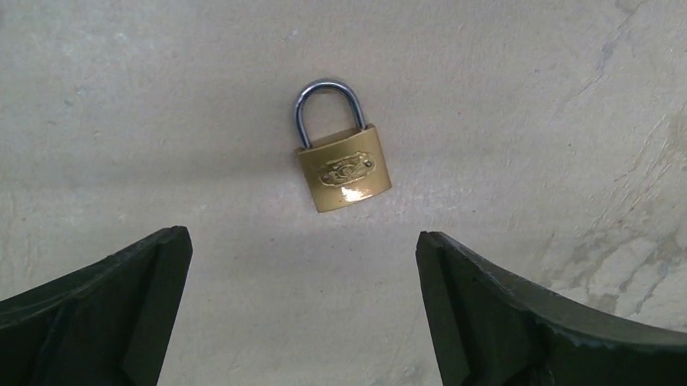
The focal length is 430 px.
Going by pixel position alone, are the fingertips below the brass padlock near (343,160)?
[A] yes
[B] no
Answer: A
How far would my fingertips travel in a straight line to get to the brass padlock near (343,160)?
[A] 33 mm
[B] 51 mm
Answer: B
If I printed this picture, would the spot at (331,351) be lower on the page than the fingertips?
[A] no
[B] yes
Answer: B
